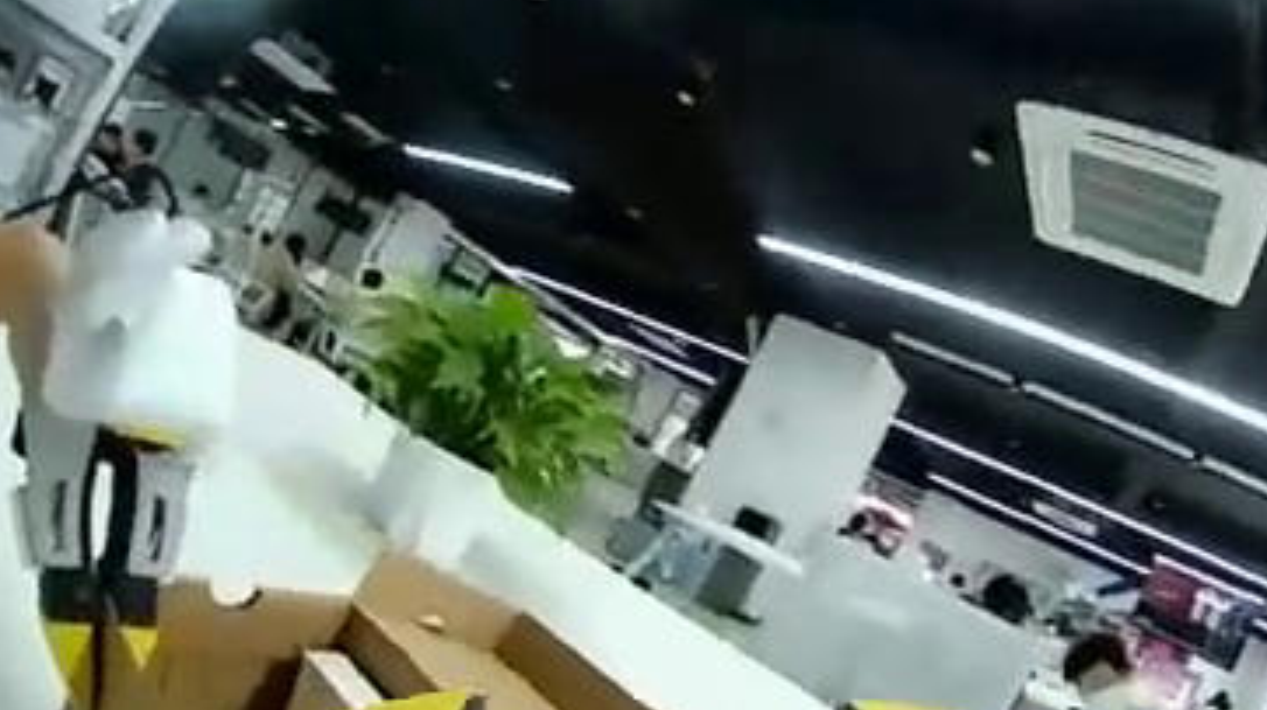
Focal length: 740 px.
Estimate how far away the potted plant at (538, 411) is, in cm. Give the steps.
Physical span ≈ 25.1 cm
Edge pixels: (405, 426), (617, 403)
Apparent span = sqrt((617 - 405)^2 + (426 - 403)^2) = 213 px
Distance from the camera = focal length * physical span / apparent span = 740 * 25.1 / 213 = 87.2 cm
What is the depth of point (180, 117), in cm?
441.9
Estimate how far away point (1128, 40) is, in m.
1.713
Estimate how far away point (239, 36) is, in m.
4.097
